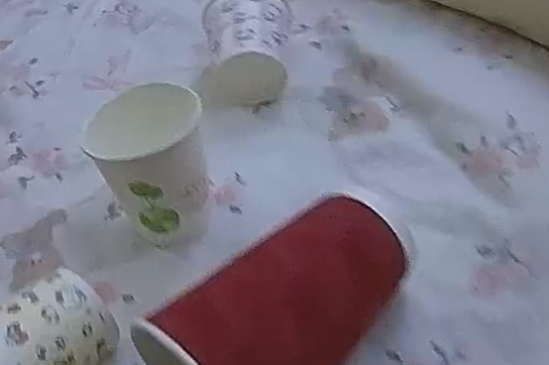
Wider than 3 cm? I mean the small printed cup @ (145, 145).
Yes

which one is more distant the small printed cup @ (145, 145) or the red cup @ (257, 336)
I'd go with the small printed cup.

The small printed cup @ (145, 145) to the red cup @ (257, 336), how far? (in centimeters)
Approximately 13.8 cm.

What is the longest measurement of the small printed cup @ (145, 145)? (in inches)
Around 3.8 in, longest side.

